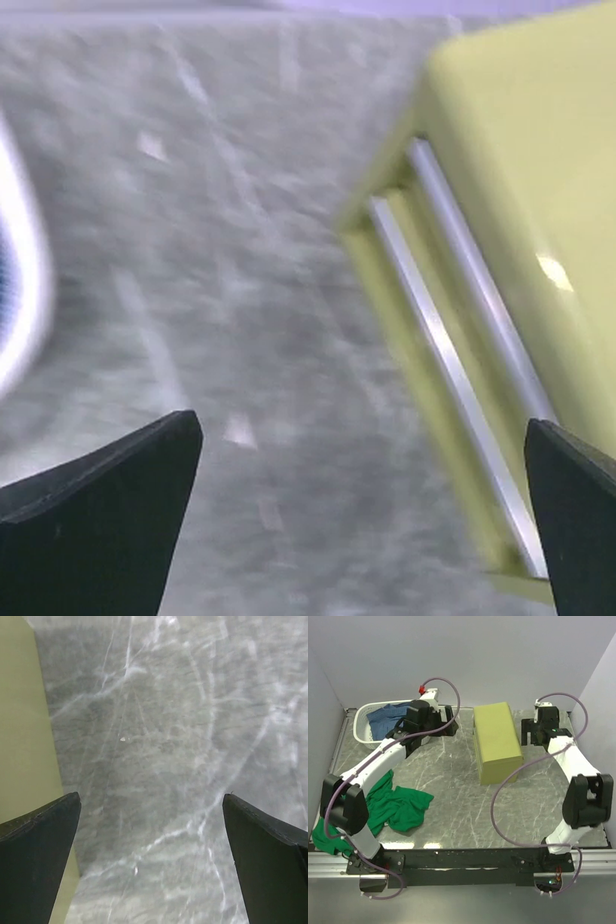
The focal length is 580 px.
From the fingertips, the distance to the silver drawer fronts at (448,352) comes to 18.6 centimeters.
